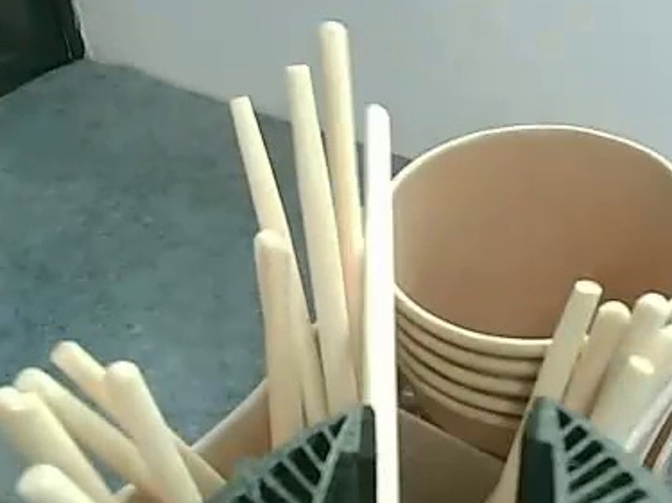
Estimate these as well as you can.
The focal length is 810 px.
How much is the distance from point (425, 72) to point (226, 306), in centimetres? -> That's roughly 20 cm.
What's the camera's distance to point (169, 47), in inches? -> 26 in, roughly.
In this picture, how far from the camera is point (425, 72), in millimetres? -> Roughly 512 mm from the viewpoint.
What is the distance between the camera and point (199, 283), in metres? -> Somewhere near 0.46 m.
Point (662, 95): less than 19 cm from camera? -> No
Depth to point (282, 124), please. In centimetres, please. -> Roughly 61 cm.
